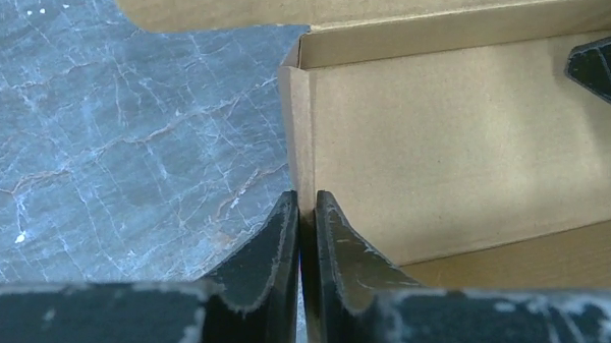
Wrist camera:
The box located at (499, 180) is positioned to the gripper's right.
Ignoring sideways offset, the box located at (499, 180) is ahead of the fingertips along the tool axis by 2.5 centimetres.
